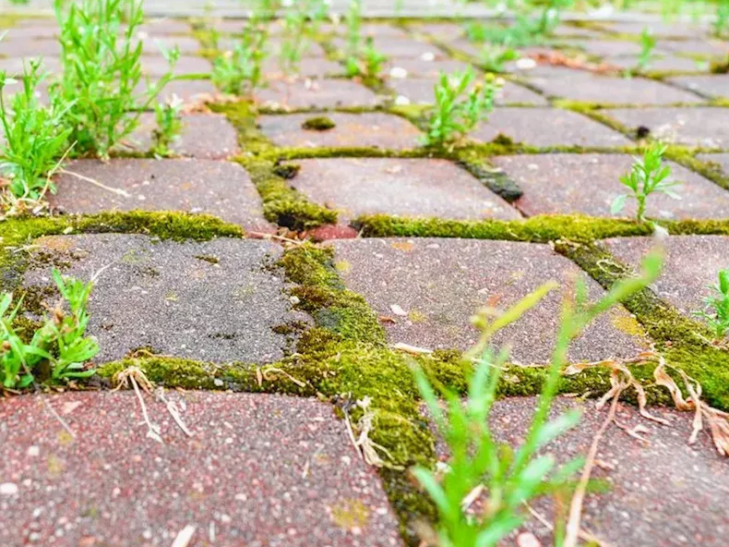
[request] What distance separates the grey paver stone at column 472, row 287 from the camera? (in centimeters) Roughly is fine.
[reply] 50 centimeters or so.
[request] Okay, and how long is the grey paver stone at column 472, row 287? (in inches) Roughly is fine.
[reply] Somewhere around 5 inches.
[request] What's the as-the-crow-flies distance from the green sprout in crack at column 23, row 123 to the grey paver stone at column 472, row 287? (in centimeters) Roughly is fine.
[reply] That's roughly 23 centimeters.
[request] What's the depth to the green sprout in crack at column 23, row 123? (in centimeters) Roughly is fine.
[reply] 55 centimeters from the camera.
